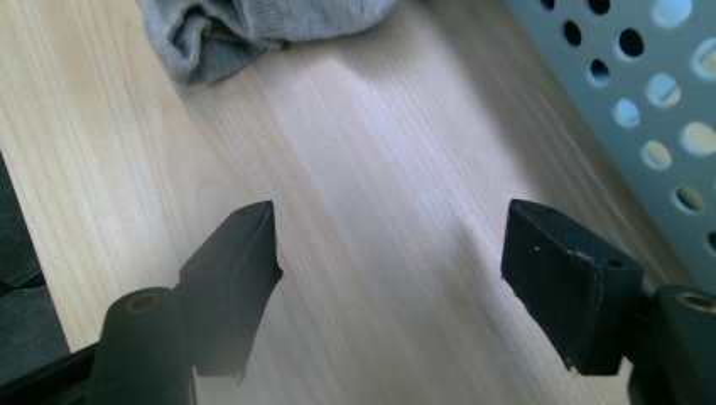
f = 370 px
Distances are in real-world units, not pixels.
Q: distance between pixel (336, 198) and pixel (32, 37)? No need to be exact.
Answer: Approx. 15 centimeters.
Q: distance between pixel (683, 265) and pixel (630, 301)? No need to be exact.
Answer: Approx. 8 centimeters.
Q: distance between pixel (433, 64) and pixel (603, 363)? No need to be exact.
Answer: Approx. 11 centimeters.
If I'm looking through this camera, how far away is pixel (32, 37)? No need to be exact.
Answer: Approx. 16 centimeters.
